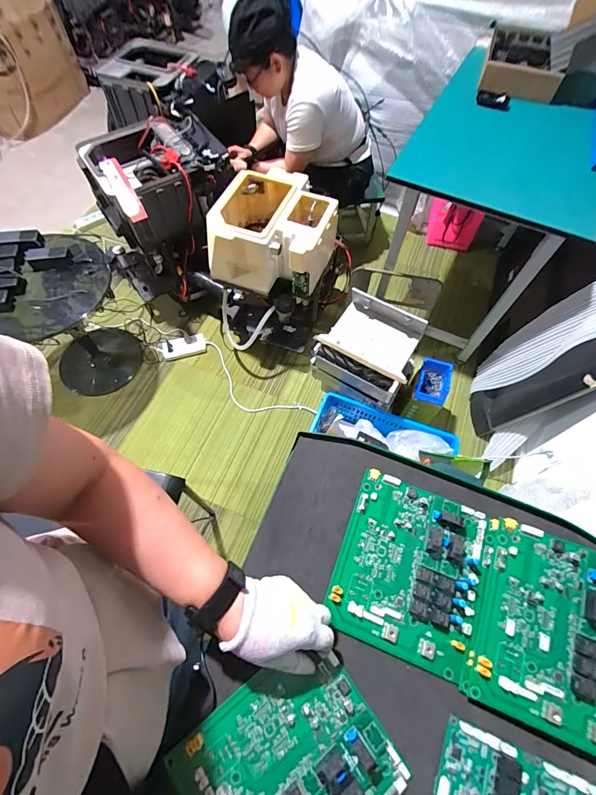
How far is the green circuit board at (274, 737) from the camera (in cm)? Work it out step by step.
Endpoints: (166, 768), (408, 768)
Physical size ~ 24.7 cm
Size in the image = 408 - 166 = 242 px
Focal length ~ 360 px
Depth = focal length * physical size / size in the image = 360 * 24.7 / 242 = 36.7 cm
